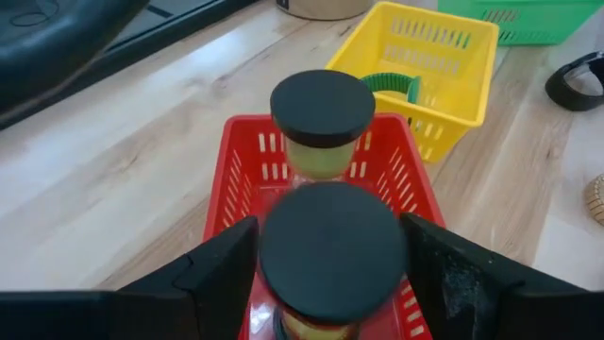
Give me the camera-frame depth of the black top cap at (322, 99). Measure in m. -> 0.126 m
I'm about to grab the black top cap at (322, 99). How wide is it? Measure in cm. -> 4.2 cm
